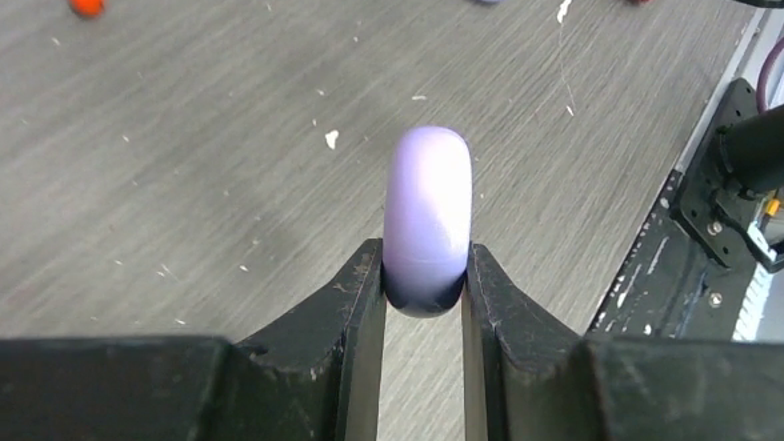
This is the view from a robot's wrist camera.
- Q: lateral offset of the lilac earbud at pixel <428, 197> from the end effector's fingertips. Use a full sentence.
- The sideways correction needed to align the end effector with the lilac earbud at pixel <428, 197> is 0.003 m right.
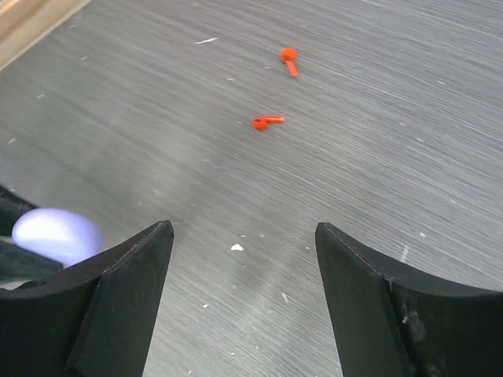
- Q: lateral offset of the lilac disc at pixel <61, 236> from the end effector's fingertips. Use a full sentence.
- The sideways correction needed to align the end effector with the lilac disc at pixel <61, 236> is 0.105 m left.
